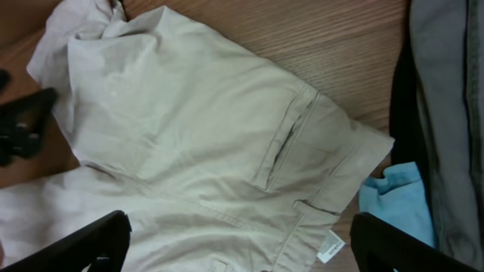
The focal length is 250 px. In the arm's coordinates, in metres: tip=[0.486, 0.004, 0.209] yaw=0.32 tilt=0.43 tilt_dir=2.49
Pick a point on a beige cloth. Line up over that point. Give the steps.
Beige cloth: at (221, 151)
Where the gripper would land: (283, 151)
Gap right in the picture ≈ -0.080 m
Gap up in the picture ≈ -0.004 m
Picture right, in the arm's axes = (cos(yaw), sin(yaw)) = (cos(0.32), sin(0.32)) = (0.949, 0.315)
Picture up, in the arm's axes = (-sin(yaw), cos(yaw)) = (-0.315, 0.949)
Move = gap right × picture right + gap up × picture up = -0.080 × (0.949, 0.315) + (-0.004) × (-0.315, 0.949) = (-0.075, -0.029) m
Target = tip + move = (0.486, 0.004) + (-0.075, -0.029) = (0.411, -0.025) m
Distance to move = √((-0.075)² + (-0.029)²) = 0.080 m
Lined up already (within 0.02 m)? 0.080 ≥ 0.02, so no
